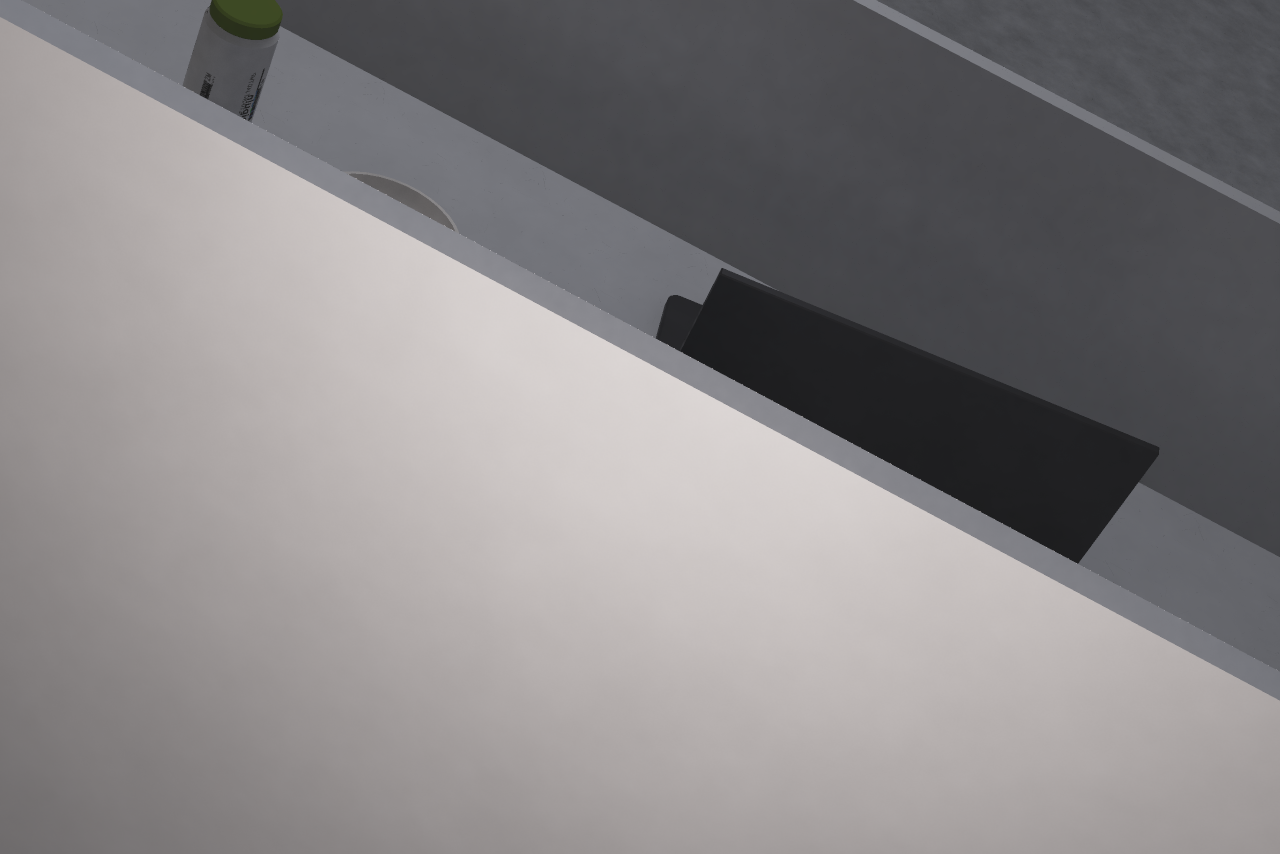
How far from the camera would you say the jar @ column 234, row 53 is? I need it in m.
2.02 m
So which is further, the point at column 1065, row 641 or the point at column 219, row 67?
the point at column 219, row 67
The point at column 1097, row 496 is how far from the camera? I need it in m.
1.91 m
What is the distance between the camera and the point at column 1054, row 483? I need it in m.
1.91 m
Determine the additional camera distance of the point at column 824, row 292 over the point at column 931, row 376. I need it in m.
0.50 m
How far does the camera sit from the point at column 811, row 418? I need it in m.
1.91 m
How far is the jar @ column 234, row 53 located from the point at column 824, row 292? I need it in m.
0.62 m
What is the distance between the point at column 931, row 376 and the point at column 219, row 67, measured point to point? I need it in m.
0.62 m
